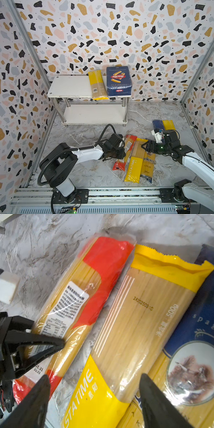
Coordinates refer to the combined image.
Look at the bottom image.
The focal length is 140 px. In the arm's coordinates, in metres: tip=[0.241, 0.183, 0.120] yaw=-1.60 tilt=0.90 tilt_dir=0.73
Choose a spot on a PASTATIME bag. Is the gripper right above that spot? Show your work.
PASTATIME bag: at (135, 318)
Going straight down, the gripper lands at: (138, 358)
Error right in the image ≈ -0.001 m
Error up in the image ≈ 0.040 m
Image right, in the arm's axes = (cos(yaw), sin(yaw)) = (cos(-1.60), sin(-1.60)) = (-0.029, -1.000)
Image up, in the arm's axes = (-sin(yaw), cos(yaw)) = (1.000, -0.029)
Move = error right * image right + error up * image up = -0.001 * (-0.029, -1.000) + 0.040 * (1.000, -0.029) = (0.040, 0.000) m
Goal = tip + move = (0.241, 0.183) + (0.040, 0.000) = (0.281, 0.183) m
Distance to move = sqrt(0.040^2 + 0.000^2) = 0.040 m
Lined up (within 0.02 m)? 0.040 >= 0.02, so no
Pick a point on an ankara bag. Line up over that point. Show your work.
Ankara bag: at (201, 361)
Going straight down, the gripper lands at: (138, 358)
Error right in the image ≈ 0.054 m
Error up in the image ≈ 0.006 m (measured in the arm's xy plane; from this camera angle, the point appears below the landing spot)
Image right, in the arm's axes = (cos(yaw), sin(yaw)) = (cos(-1.60), sin(-1.60)) = (-0.029, -1.000)
Image up, in the arm's axes = (-sin(yaw), cos(yaw)) = (1.000, -0.029)
Move = error right * image right + error up * image up = 0.054 * (-0.029, -1.000) + 0.006 * (1.000, -0.029) = (0.004, -0.054) m
Goal = tip + move = (0.241, 0.183) + (0.004, -0.054) = (0.245, 0.129) m
Distance to move = sqrt(0.004^2 + (-0.054)^2) = 0.054 m
Lined up before the move (within 0.02 m)? 0.054 >= 0.02, so no
